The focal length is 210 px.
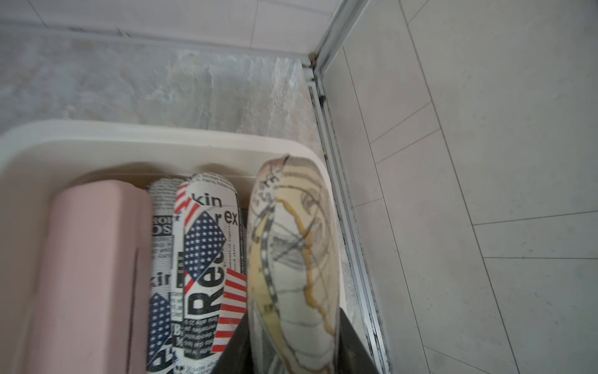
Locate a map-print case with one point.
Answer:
(291, 253)

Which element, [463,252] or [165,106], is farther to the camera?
[165,106]

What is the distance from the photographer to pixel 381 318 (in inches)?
16.88

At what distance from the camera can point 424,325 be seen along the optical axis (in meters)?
0.339

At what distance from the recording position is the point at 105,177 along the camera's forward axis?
17.6 centimetres

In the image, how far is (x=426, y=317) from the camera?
1.096 feet

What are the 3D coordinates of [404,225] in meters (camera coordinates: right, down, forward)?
(0.191, 0.043, 0.349)

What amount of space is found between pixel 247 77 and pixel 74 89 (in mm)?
262

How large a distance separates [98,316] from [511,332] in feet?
1.285

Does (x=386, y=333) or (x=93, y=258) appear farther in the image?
(x=386, y=333)

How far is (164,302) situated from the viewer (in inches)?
6.30

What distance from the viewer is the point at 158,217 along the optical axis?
0.563 feet

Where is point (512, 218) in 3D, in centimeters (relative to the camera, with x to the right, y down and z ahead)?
(23.9, 2.0, 22.4)

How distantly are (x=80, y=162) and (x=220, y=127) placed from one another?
23.4cm

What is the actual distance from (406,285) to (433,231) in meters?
0.111

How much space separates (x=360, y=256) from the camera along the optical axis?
43.4 cm

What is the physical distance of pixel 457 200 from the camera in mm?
271

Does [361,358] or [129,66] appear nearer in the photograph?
[361,358]
